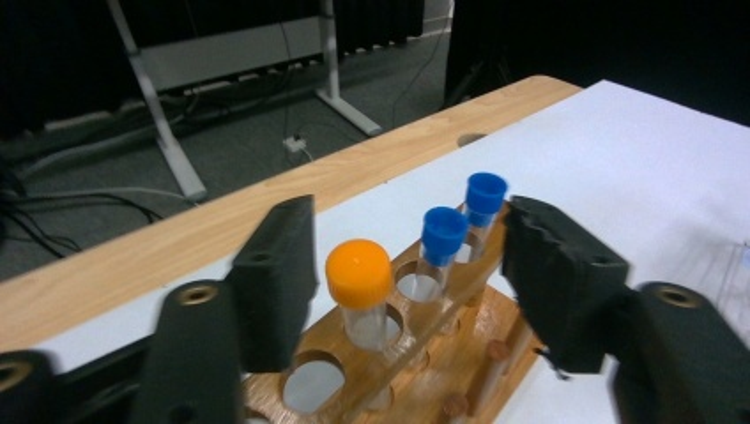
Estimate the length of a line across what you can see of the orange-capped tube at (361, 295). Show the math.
Actual size ≈ 1.8 cm
Edge pixels: (335, 299), (391, 291)
Size in pixels = √((391 − 335)² + (299 − 291)²) = 57 px
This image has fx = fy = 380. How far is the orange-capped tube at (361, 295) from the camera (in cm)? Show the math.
Distance from the camera = focal length × actual size ÷ size in pixels = 380 × 1.8 ÷ 57 = 12.0 cm
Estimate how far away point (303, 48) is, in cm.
163.2
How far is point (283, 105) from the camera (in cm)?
183.2
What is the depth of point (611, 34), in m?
0.997
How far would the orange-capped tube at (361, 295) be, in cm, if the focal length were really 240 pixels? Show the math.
Distance from the camera = focal length × actual size ÷ size in pixels = 240 × 1.8 ÷ 57 = 7.6 cm
